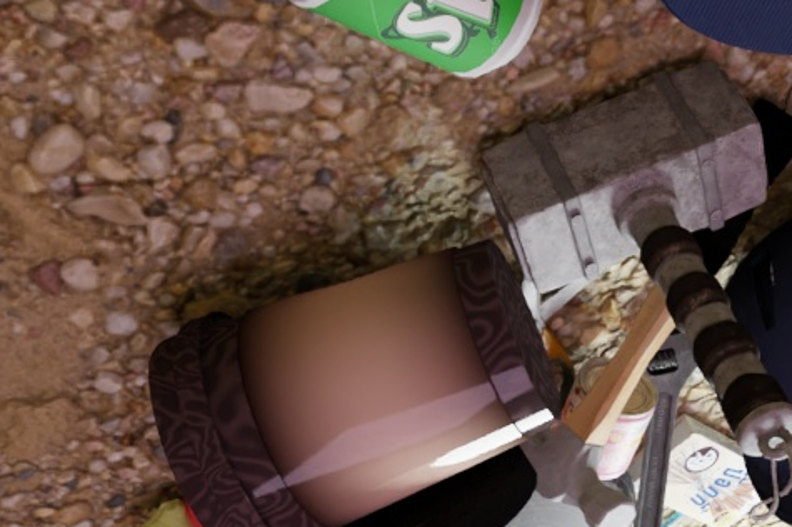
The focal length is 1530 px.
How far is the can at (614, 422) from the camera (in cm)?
120.7
